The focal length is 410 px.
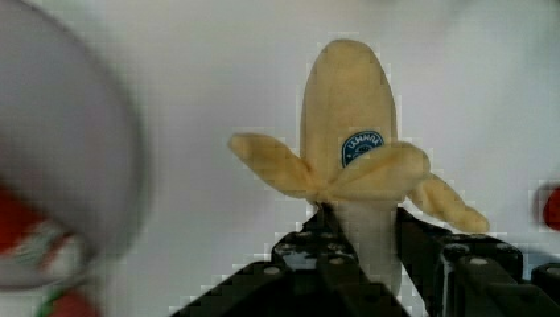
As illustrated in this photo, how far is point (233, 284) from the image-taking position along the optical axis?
0.334 ft

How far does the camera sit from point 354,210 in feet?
0.522

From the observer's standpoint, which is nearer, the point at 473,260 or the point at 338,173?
the point at 473,260

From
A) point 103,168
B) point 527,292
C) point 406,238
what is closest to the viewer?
point 527,292

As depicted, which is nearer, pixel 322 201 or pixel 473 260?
pixel 473 260

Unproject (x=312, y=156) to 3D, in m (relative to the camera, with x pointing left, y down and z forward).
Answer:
(-0.012, 0.001, 0.179)

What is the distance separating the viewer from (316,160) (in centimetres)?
17.7

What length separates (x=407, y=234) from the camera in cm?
15.4

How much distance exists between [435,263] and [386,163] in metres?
0.042

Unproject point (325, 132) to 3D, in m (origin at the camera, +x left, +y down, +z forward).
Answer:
(-0.017, -0.009, 0.179)

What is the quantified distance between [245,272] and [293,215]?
221mm

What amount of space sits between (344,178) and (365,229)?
0.83 inches

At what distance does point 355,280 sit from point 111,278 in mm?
280

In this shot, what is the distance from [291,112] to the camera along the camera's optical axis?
315 mm

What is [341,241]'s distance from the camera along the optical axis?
0.132m

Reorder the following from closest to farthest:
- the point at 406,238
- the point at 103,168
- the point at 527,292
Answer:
the point at 527,292 → the point at 406,238 → the point at 103,168

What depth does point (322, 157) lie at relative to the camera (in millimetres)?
176

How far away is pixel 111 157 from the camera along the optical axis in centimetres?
29.3

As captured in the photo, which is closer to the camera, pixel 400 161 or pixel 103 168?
pixel 400 161

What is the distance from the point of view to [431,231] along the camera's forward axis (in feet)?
0.471

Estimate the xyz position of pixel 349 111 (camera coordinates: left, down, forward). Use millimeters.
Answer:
(-28, -19, 179)

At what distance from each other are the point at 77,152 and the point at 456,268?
0.262 meters
